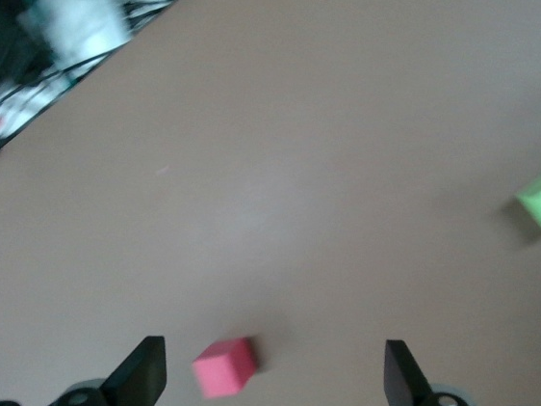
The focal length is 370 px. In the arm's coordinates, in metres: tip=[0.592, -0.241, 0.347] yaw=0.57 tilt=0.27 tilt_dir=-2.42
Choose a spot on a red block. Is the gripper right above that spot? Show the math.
Red block: at (225, 367)
Where the gripper would land: (363, 230)
Error right in the image ≈ -0.187 m
Error up in the image ≈ -0.196 m
Image right, in the arm's axes = (cos(yaw), sin(yaw)) = (cos(0.57), sin(0.57)) = (0.842, 0.540)
Image up, in the arm's axes = (-sin(yaw), cos(yaw)) = (-0.540, 0.842)
Move = error right × image right + error up × image up = -0.187 × (0.842, 0.540) + (-0.196) × (-0.540, 0.842) = (-0.052, -0.266) m
Goal = tip + move = (0.592, -0.241) + (-0.052, -0.266) = (0.540, -0.507) m
Distance to move = √((-0.052)² + (-0.266)²) = 0.271 m
Lined up (within 0.02 m)? 0.271 ≥ 0.02, so no
